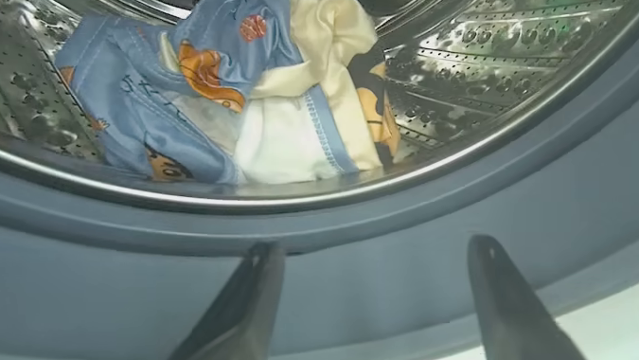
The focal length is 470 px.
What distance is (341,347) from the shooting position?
0.172 m

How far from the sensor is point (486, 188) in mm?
192

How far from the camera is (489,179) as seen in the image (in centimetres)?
19.1

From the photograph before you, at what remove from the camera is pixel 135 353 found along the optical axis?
159 millimetres
